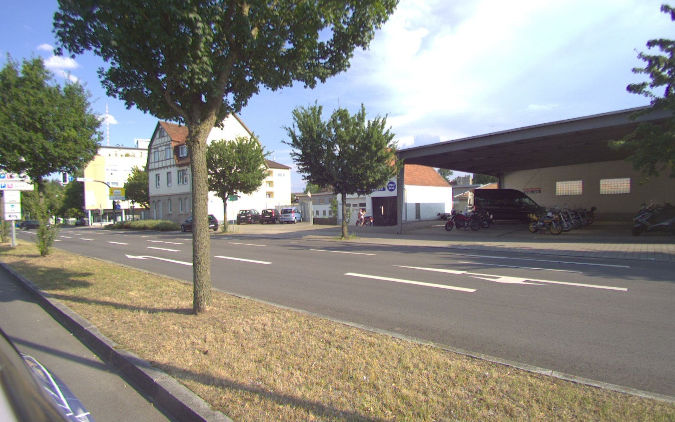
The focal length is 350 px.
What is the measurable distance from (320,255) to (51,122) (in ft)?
30.1

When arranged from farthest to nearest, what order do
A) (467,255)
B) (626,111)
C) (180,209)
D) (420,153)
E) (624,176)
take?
(180,209), (624,176), (420,153), (626,111), (467,255)

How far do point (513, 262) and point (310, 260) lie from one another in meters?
6.00

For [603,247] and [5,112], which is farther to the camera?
[603,247]

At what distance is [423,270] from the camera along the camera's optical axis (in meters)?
8.82

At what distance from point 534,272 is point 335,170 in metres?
12.2

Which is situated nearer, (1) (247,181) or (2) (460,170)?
(1) (247,181)

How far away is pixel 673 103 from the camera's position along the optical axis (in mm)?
10818

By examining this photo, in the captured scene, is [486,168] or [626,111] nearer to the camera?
[626,111]

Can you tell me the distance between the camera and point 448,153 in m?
22.5

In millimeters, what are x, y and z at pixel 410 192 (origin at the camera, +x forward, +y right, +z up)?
(32655, 7279, 1555)

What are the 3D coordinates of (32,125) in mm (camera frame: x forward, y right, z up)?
(10705, -9164, 2507)

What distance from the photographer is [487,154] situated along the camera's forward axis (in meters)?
21.2

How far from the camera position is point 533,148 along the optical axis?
19.6m

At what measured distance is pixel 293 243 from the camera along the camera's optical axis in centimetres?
1841

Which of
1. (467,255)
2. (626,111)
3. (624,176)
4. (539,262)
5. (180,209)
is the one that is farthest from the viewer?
(180,209)

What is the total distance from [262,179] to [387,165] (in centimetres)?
1174

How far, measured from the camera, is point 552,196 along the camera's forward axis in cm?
3262

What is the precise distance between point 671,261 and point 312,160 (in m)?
15.1

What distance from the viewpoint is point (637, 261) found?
9.90 metres

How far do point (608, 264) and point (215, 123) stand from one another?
10448 mm

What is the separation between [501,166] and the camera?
1107 inches

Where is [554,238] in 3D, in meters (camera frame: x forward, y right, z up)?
(15.84, 10.04, -1.28)
